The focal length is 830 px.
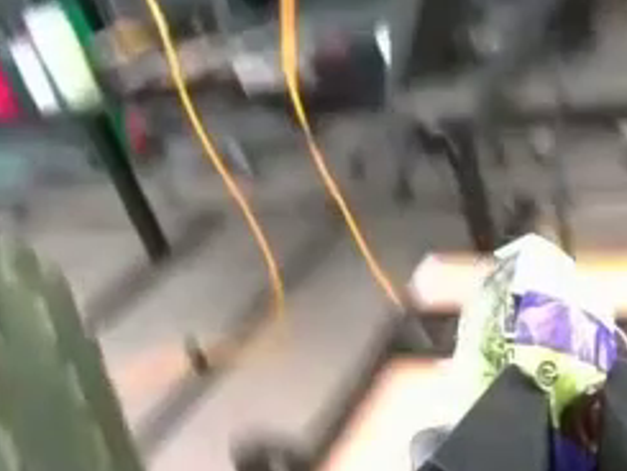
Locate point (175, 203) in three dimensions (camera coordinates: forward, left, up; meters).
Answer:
(4.124, 0.624, 0.149)

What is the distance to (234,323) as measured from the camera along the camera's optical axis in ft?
9.440

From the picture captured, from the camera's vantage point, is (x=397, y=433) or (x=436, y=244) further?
(x=436, y=244)

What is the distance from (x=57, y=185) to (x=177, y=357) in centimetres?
240.3

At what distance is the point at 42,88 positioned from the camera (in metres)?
2.732

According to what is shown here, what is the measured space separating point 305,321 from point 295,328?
4.7cm

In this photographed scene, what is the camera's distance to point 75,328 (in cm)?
38.3

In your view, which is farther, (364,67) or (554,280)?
(364,67)

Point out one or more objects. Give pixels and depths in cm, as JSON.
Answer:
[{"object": "bar", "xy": [546, 362], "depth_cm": 9.5}]

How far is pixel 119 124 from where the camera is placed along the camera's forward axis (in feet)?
10.551

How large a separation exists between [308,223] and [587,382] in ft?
11.030

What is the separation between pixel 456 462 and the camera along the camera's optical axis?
0.239ft

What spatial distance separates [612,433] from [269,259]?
3.174m

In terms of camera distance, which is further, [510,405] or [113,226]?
[113,226]

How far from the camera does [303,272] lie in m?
3.054

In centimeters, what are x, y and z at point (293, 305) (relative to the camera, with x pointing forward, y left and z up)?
(285.9, 5.5, -23.8)

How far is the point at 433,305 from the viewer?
863 mm

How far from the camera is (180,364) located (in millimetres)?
2752
